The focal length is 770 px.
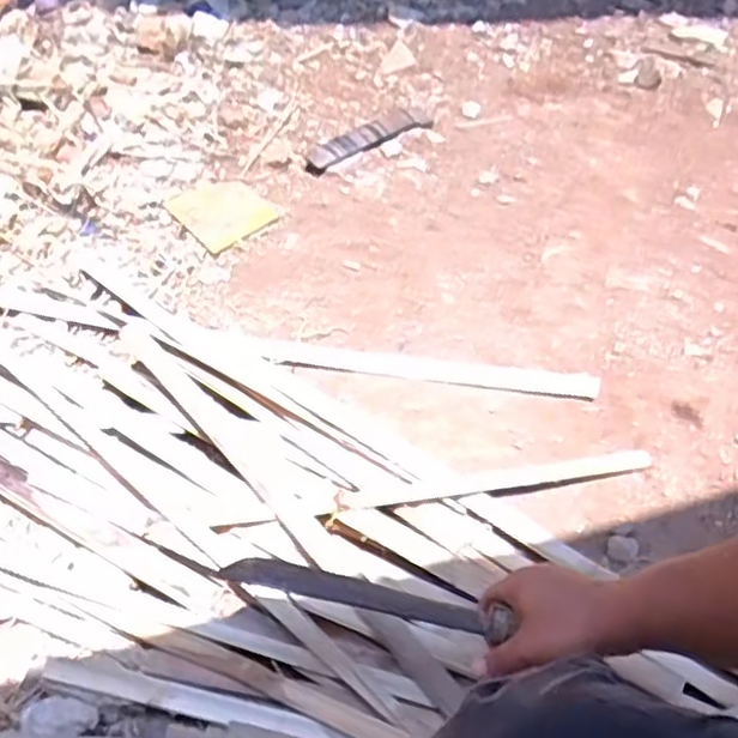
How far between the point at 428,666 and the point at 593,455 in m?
0.308

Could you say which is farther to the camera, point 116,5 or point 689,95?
point 116,5

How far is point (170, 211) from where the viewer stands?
1.201 metres

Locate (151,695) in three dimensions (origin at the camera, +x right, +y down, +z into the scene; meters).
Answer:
(-0.194, 0.291, 0.683)

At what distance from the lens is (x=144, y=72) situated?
1.510 metres

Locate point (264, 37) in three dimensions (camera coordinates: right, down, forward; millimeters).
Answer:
(-218, -690, 1596)

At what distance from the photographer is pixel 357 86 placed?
144.6cm

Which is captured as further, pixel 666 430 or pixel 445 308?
pixel 445 308

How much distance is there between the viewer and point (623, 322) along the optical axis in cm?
97.8

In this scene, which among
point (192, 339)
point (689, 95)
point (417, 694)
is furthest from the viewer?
point (689, 95)

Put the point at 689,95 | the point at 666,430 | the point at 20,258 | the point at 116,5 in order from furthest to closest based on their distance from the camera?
the point at 116,5 > the point at 689,95 > the point at 20,258 > the point at 666,430

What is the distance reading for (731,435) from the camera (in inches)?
33.75

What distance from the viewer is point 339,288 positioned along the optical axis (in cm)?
107.8

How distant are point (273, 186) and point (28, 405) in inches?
21.67

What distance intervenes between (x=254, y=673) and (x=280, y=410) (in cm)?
31.0

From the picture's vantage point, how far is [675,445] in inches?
33.83

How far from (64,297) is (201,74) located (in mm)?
676

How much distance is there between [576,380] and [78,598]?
1.975 ft

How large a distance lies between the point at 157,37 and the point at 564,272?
104.0 centimetres

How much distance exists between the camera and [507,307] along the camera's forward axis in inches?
40.23

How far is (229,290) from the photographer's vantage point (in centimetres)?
109.6

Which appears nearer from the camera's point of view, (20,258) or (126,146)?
(20,258)

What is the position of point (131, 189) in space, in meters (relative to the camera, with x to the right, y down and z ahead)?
(-0.388, -0.292, 1.251)
